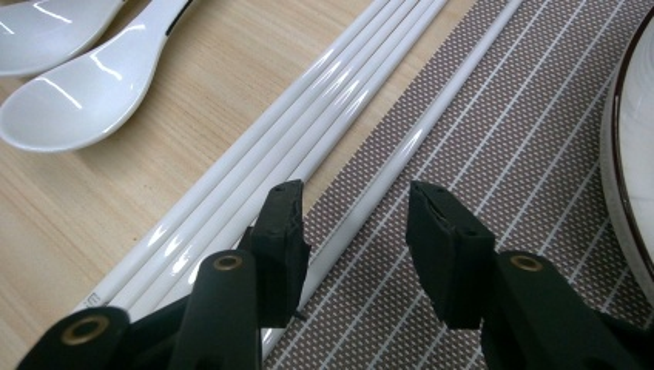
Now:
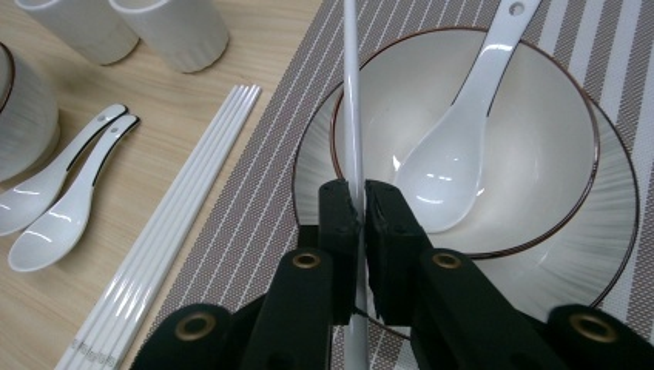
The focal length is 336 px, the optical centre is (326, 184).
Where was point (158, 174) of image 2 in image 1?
[278, 49]
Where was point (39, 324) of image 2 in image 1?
[32, 245]
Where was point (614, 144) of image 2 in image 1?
out of view
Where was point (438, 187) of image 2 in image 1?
out of view
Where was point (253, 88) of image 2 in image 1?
out of view
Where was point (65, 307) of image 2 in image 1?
[82, 229]
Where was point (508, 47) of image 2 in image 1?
out of view
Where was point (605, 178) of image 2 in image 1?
out of view
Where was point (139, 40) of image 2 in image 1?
out of view
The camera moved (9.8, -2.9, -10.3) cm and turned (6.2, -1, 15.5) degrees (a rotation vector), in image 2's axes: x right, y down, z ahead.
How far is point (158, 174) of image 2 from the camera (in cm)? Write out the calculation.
Same point in image 1: (278, 49)
Lens distortion: small
With the camera's turn undone = (278, 49) rotated by (-6.2, 1, -15.5) degrees = (257, 106)
Parallax in x = 257 − 158 = 99 px
Pixels from centre = 257 − 326 = -69 px
Depth = (focal length × move right − pixels from centre × move ahead) / parallax = (336 × 9.8 − (-69) × (-10.3)) / 99 = (3292.8 − 710.7) / 99 = 2582.1 / 99 = 26.1 cm
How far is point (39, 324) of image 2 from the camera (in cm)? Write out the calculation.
Same point in image 1: (32, 245)
Lens distortion: small
With the camera's turn undone = (32, 245) rotated by (-6.2, 1, -15.5) degrees = (63, 360)
Parallax in y = 360 − 324 = 36 px
Pixels from centre = 360 − 184 = 176 px
Depth = (focal length × move down − pixels from centre × move ahead) / parallax = (336 × (-2.9) − 176 × (-10.3)) / 36 = (-974.4 − (-1812.8)) / 36 = 838.4 / 36 = 23.3 cm
